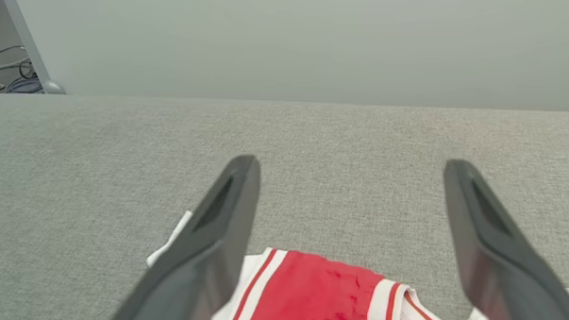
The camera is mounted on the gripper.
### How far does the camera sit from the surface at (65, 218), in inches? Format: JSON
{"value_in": 14.5}

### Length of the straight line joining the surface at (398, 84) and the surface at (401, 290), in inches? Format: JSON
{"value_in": 18.6}

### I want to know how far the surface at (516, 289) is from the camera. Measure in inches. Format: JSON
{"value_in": 2.8}

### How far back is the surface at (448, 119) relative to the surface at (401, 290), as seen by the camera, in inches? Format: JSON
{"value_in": 7.3}

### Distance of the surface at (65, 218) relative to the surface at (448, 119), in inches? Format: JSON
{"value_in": 13.5}

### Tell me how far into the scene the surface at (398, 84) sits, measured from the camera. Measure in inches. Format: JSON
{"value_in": 26.7}

